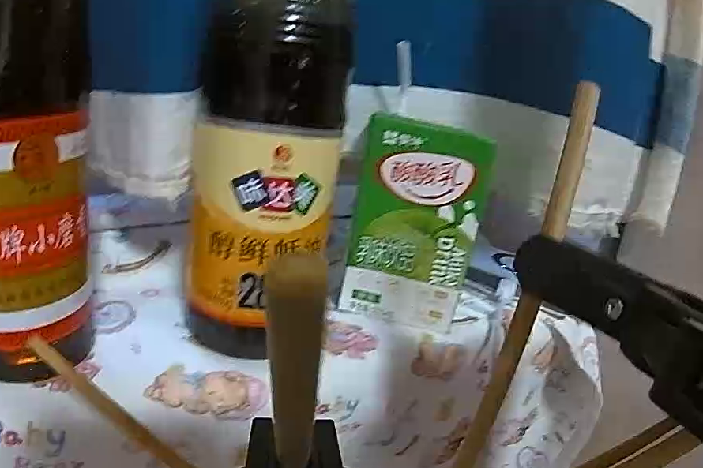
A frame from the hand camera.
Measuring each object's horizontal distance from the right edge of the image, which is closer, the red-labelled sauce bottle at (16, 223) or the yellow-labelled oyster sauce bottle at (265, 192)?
the yellow-labelled oyster sauce bottle
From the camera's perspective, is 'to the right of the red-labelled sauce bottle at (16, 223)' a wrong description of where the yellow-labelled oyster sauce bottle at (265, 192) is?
no
